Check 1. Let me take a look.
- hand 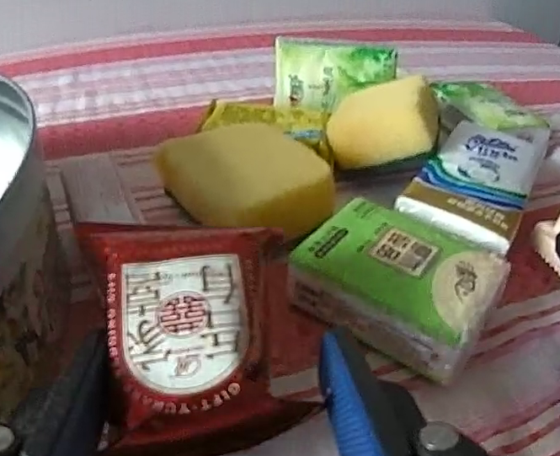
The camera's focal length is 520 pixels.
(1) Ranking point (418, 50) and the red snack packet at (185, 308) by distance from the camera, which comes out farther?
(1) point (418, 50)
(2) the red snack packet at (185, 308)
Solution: 1
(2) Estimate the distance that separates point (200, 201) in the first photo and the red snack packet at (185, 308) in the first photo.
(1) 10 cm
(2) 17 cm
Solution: 1
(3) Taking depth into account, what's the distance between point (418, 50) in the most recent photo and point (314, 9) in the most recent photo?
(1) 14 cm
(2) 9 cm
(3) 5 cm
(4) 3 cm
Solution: 1
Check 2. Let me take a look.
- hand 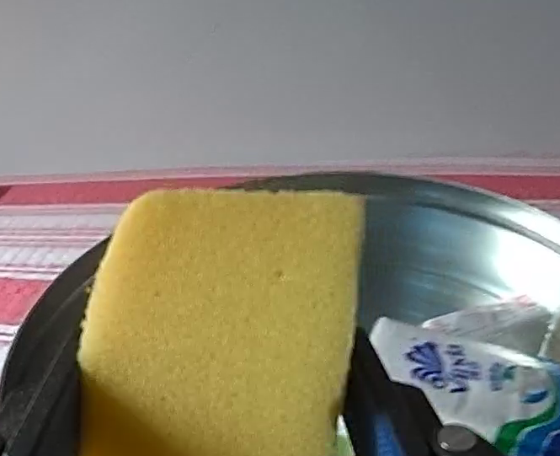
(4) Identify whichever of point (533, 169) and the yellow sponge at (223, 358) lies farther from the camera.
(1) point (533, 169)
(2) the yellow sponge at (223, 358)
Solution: 1
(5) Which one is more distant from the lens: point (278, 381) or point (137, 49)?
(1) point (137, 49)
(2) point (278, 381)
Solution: 1
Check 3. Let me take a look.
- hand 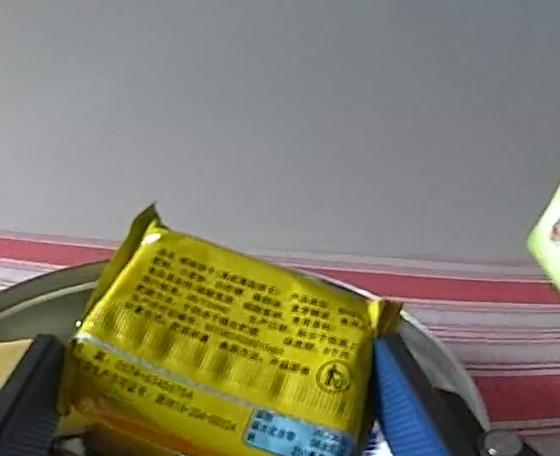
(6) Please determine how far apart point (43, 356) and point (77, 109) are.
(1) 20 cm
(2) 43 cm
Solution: 2
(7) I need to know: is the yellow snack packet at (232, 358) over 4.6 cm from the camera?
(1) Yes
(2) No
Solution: 1
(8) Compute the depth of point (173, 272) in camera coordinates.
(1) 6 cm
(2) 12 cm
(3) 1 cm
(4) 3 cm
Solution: 2
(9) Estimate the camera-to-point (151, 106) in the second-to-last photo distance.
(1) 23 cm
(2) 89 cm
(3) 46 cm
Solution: 3
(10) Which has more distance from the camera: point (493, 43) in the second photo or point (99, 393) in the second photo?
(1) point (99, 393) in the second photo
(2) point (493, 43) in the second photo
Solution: 2
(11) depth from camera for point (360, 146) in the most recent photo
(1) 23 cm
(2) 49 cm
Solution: 2
